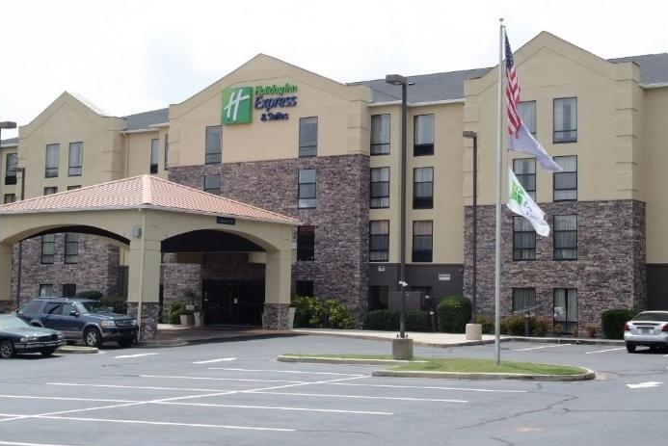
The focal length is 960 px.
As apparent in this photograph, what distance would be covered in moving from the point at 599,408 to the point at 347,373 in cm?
898

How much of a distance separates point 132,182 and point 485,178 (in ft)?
51.3

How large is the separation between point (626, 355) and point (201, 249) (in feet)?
69.4

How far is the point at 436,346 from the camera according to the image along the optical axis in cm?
3496

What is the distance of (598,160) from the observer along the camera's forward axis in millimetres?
40943

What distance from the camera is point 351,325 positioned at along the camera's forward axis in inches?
1780

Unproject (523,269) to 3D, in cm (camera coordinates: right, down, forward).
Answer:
(850, 208, 4268)

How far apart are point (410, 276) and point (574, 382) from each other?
78.6ft

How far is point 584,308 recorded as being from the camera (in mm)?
40863

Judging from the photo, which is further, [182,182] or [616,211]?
[182,182]

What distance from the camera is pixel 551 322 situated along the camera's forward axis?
41.6 metres

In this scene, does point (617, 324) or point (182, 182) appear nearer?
point (617, 324)

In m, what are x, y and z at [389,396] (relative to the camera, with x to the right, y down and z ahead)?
(1.12, 3.46, 19.22)

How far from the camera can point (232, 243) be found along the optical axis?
45.5 m

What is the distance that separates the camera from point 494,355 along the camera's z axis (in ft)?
101

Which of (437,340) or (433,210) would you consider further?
(433,210)

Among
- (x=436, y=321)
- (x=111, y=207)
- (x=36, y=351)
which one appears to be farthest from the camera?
(x=436, y=321)

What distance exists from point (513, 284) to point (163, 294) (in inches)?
748

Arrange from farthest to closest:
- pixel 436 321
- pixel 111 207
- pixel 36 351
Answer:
pixel 436 321 > pixel 111 207 > pixel 36 351

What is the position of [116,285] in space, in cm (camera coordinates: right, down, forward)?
(-1225, 352, 5515)

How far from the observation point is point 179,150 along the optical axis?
5158 cm

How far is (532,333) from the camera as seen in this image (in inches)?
1616

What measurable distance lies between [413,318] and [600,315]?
8589mm
